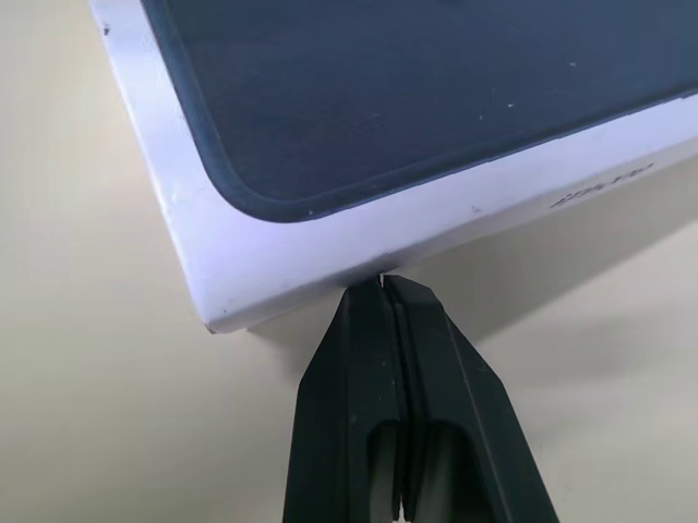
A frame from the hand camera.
Q1. Work out how far the point at x=405, y=179 is from the camera's viewpoint. Give it in metres.
A1. 0.09

Q2. How much more remote from the camera is the point at x=275, y=341 than the point at x=400, y=491 in metres?
A2. 0.05

Q3. closest to cam between the point at x=569, y=325 and the point at x=360, y=241?
A3. point at x=360, y=241

Q4. Please verify whether the lens is less than 0.2 metres from the point at x=446, y=75.
A4. Yes.

Q5. What's the depth of the point at x=268, y=240 in this frame in metres?
A5. 0.08

Q6. Give an estimate of the distance between the point at x=405, y=179 and the point at x=446, y=75. Give it in metres.
A6. 0.03

